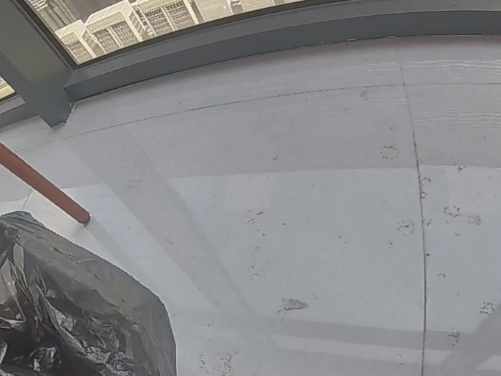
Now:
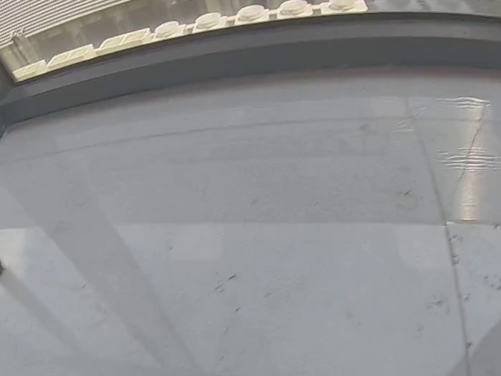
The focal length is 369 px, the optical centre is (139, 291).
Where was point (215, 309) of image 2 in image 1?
[249, 238]
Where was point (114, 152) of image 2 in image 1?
[170, 123]
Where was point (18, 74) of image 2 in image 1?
[78, 58]
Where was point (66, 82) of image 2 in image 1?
[122, 64]
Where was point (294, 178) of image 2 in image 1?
[309, 140]
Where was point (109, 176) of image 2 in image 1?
[167, 143]
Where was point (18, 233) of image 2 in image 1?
[99, 191]
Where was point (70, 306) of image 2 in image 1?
[146, 242]
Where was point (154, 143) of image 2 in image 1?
[202, 114]
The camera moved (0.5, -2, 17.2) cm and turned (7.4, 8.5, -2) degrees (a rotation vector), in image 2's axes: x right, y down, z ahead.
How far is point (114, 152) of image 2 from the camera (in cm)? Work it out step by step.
Match in image 1: (170, 123)
Lens distortion: too large to triangulate
Depth by eye ≈ 57.2 cm
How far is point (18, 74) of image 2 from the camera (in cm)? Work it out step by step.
Match in image 1: (78, 58)
Lens distortion: too large to triangulate
Depth by eye ≈ 75.6 cm
